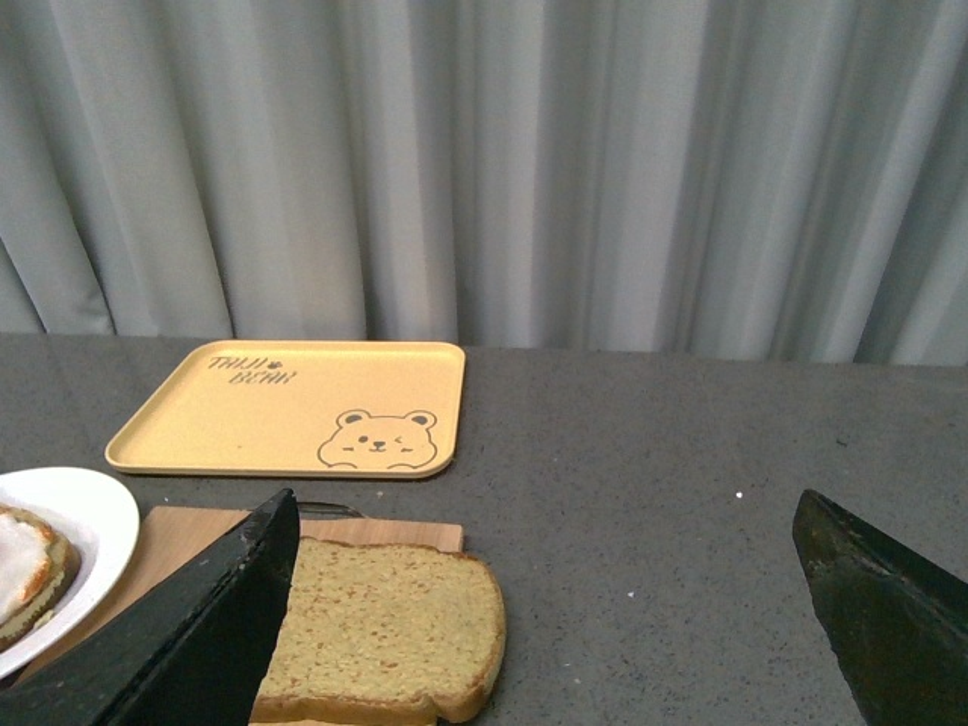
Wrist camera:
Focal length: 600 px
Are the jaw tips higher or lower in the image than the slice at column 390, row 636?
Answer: Higher.
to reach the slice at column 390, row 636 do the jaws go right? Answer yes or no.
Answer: No.
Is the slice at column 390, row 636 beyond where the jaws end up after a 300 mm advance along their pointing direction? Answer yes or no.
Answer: No.
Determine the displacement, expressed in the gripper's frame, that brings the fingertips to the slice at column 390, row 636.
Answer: Left: 63 mm, down: 238 mm, forward: 148 mm.
